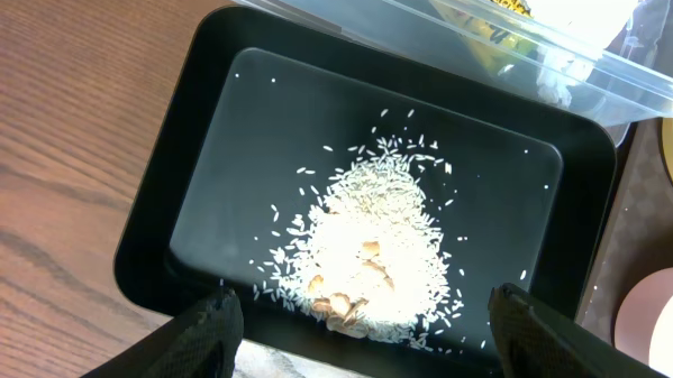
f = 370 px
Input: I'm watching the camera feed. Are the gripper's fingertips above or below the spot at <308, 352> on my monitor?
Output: above
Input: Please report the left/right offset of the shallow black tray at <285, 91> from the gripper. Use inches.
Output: left 2.1 in
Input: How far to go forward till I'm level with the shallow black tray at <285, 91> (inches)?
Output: 7.2 in
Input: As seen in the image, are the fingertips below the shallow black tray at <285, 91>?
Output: yes
